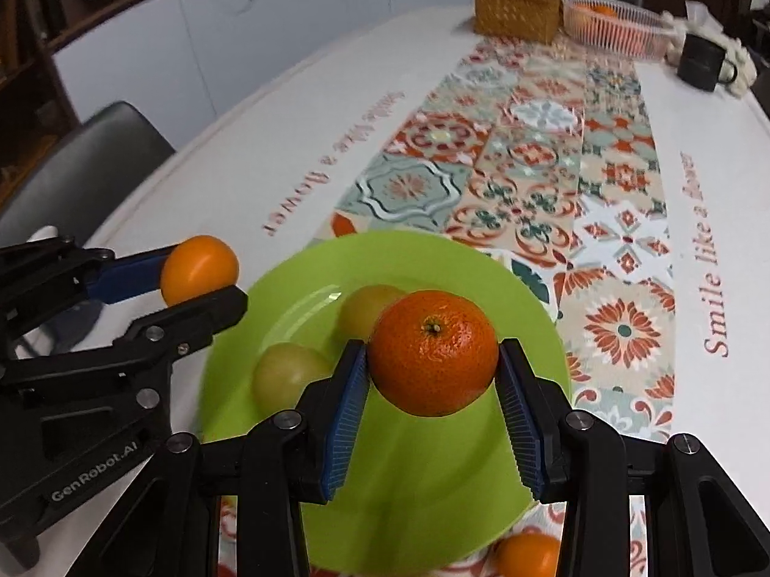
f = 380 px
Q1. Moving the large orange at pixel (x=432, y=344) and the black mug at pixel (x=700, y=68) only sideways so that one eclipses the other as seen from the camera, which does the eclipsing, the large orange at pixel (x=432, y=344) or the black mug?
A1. the large orange

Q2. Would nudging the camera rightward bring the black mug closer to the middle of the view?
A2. yes

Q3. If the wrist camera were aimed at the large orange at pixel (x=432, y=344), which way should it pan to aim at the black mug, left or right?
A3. right

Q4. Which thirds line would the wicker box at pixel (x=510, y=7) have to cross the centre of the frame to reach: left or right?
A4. left

